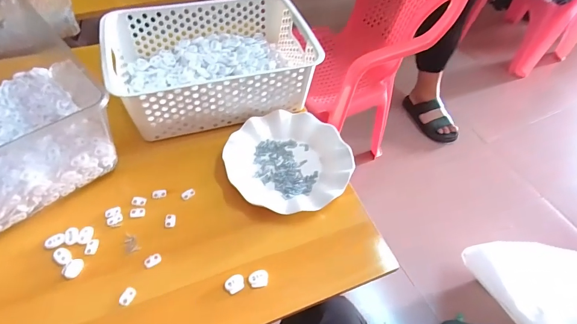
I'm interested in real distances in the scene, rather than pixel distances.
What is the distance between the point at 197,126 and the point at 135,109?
3.98 inches

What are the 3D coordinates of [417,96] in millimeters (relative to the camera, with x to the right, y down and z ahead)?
(473, -243, 1284)

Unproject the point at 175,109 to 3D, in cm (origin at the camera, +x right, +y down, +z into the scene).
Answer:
(-16.4, -7.5, 50.6)

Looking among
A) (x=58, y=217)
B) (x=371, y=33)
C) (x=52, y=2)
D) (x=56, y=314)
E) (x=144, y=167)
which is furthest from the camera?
(x=371, y=33)

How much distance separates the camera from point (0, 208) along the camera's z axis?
15.96 inches

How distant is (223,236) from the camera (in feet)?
1.50

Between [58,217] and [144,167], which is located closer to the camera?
[58,217]

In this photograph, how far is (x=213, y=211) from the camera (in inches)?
18.87

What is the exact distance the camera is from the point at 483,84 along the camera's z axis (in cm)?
166.8

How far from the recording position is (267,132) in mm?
559

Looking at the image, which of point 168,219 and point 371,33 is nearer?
point 168,219

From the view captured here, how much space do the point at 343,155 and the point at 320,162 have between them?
37mm

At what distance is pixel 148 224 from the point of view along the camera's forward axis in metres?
0.46

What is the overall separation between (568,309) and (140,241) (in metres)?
0.79

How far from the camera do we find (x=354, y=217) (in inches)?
18.90

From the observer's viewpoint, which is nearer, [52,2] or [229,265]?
[229,265]

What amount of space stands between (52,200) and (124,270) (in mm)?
135

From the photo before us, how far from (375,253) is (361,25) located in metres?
0.80

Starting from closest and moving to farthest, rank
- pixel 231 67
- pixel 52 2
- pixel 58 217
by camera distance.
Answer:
pixel 58 217, pixel 231 67, pixel 52 2

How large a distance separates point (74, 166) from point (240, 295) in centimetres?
26.4

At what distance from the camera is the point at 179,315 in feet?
1.32

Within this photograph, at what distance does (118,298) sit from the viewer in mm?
404

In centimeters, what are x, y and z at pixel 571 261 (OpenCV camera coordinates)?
(69.2, 24.2, 85.2)
